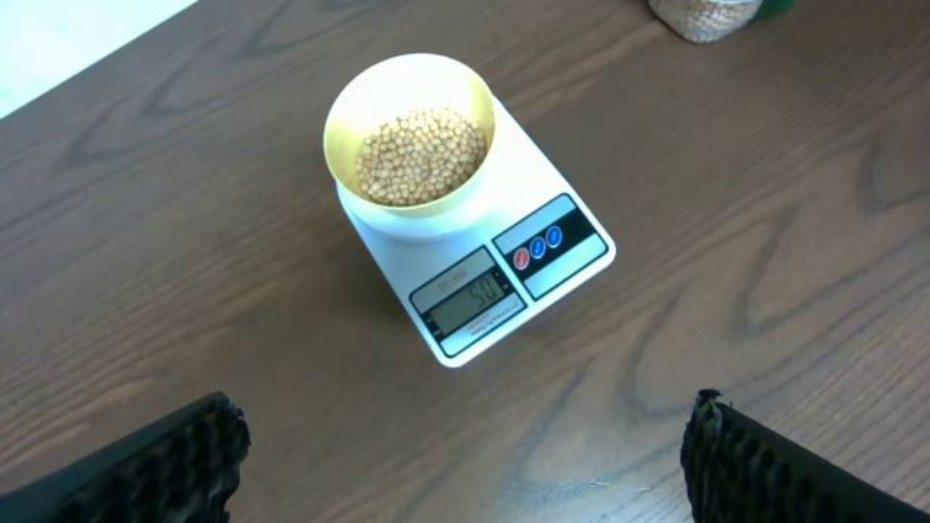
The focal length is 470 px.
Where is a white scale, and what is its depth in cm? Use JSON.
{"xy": [480, 275], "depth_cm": 34.0}
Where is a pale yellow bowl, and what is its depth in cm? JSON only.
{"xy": [417, 82], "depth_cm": 34.3}
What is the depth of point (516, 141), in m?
0.367
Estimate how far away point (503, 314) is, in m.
0.333
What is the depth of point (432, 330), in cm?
33.3
